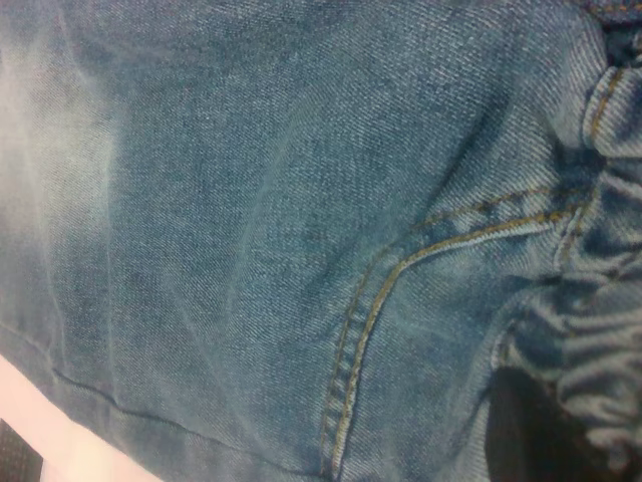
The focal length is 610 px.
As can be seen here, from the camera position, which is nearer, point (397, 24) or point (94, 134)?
point (397, 24)

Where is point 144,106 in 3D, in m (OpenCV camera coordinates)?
(-0.074, -0.060, 0.267)

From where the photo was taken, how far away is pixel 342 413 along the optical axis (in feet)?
0.689

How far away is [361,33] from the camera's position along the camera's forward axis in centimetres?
19.5

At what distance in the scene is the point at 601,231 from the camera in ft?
0.518

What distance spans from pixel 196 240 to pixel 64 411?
135 mm

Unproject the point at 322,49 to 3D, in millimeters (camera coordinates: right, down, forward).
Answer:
(2, -66, 207)

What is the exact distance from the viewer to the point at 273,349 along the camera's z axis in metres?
0.222

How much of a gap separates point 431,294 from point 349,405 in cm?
5.0

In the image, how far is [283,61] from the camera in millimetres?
218

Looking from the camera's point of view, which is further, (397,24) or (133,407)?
(133,407)

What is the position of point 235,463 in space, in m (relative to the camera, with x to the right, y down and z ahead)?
(-0.032, 0.086, 0.243)

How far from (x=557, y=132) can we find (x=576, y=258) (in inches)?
1.33

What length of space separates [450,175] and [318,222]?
1.93 inches

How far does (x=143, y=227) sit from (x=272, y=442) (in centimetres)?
10.8

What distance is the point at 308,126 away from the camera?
0.685 ft

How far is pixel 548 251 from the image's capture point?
168 millimetres

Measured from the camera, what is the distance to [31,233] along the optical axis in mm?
335

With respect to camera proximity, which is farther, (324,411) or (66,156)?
(66,156)

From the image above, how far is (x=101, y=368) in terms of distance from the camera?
0.290m

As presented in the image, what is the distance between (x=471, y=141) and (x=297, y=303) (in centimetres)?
8.3
